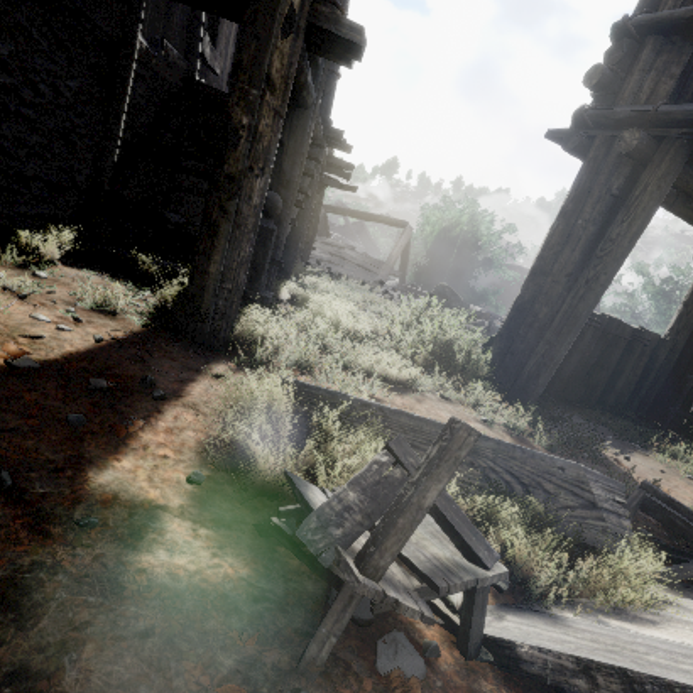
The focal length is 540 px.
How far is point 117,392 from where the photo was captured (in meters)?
2.67

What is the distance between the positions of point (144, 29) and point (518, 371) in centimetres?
587

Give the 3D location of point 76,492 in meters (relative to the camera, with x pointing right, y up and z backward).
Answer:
(-0.94, -0.51, -1.78)

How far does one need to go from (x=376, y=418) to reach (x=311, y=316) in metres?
3.23

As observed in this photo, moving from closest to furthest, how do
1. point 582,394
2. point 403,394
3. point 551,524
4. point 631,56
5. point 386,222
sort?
1. point 551,524
2. point 403,394
3. point 631,56
4. point 582,394
5. point 386,222

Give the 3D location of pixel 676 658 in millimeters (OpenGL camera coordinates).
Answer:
(990, -947, -1696)

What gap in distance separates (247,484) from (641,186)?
487 centimetres

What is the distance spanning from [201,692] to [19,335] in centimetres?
243

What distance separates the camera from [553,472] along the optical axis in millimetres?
2712

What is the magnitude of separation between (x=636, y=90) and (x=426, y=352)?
3.19 m

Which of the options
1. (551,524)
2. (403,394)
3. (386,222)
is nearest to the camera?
(551,524)

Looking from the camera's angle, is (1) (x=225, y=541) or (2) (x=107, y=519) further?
(1) (x=225, y=541)

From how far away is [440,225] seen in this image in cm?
3850

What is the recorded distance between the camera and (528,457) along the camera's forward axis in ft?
9.00

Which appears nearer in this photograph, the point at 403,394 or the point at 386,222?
the point at 403,394

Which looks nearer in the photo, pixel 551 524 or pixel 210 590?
pixel 210 590

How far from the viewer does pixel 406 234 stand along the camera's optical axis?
27542mm

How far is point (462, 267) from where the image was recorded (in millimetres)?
40365

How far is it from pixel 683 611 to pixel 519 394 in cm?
353

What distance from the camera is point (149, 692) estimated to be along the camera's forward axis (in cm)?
120

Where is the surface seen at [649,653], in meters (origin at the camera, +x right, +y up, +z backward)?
(0.92, -0.95, -1.72)

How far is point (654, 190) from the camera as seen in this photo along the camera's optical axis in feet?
17.1

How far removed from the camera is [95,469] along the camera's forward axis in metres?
1.96
